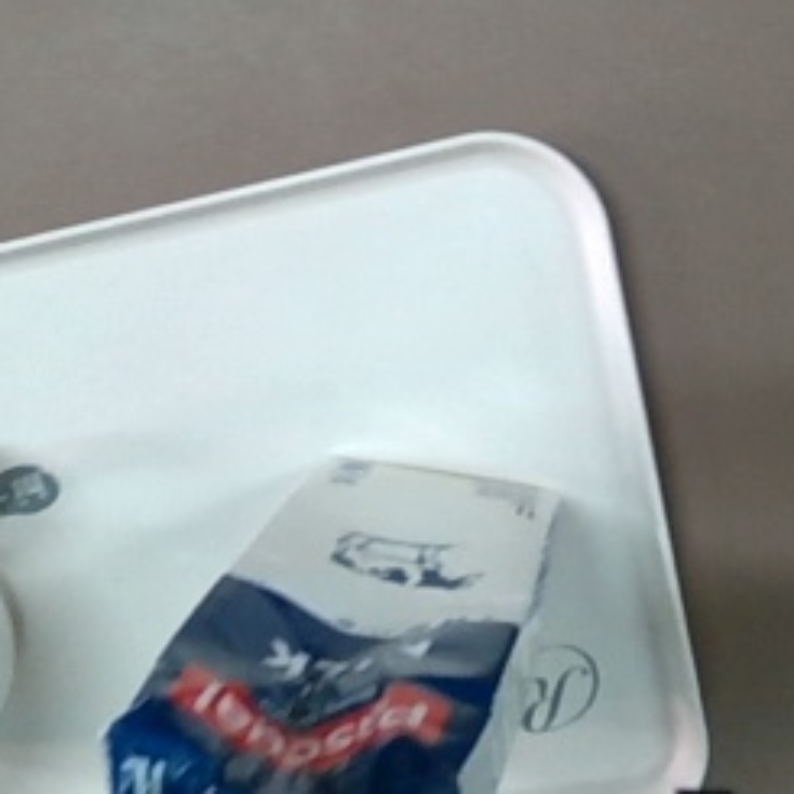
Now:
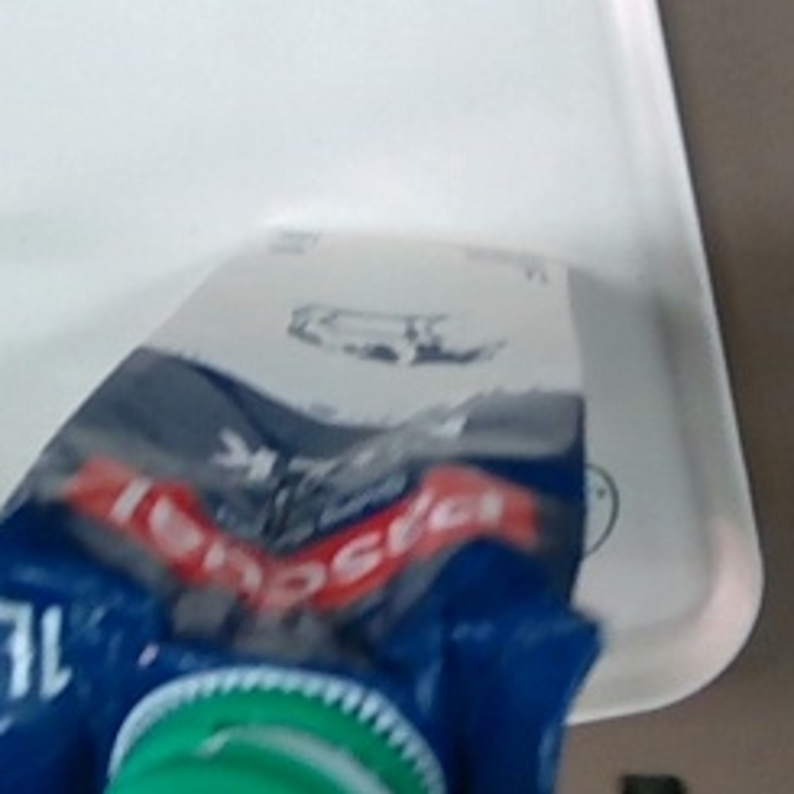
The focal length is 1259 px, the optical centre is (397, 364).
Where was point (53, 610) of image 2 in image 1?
[159, 763]
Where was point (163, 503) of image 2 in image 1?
[227, 698]
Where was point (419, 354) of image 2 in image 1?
[423, 578]
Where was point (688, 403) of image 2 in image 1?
[651, 606]
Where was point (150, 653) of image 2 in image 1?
[210, 791]
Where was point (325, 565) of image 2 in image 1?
[321, 741]
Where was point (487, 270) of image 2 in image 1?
[490, 504]
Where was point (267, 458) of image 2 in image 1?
[301, 660]
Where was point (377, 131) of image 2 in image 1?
[418, 388]
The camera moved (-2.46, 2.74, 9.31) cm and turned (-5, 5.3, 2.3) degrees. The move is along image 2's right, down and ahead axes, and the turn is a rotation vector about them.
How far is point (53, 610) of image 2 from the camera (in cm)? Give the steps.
In image 1: (159, 763)
Lens distortion: small
Corrected for the turn = (159, 763) rotated by (5, -5.3, -2.3) degrees = (57, 664)
Parallax in y = 664 - 610 = 54 px
Pixels from centre = 664 - 364 = 300 px
Depth = (focal length * move down - pixels from centre * move ahead) / parallax = (1259 * 2.74 - 300 * 9.31) / 54 = (3449.66 - 2793) / 54 = 656.66 / 54 = 12.2 cm
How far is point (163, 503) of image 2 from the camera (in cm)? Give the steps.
In image 1: (227, 698)
Lens distortion: small
Corrected for the turn = (227, 698) rotated by (5, -5.3, -2.3) degrees = (122, 596)
Parallax in y = 596 - 503 = 93 px
Pixels from centre = 596 - 364 = 232 px
Depth = (focal length * move down - pixels from centre * move ahead) / parallax = (1259 * 2.74 - 232 * 9.31) / 93 = (3449.66 - 2159.92) / 93 = 1289.74 / 93 = 13.9 cm
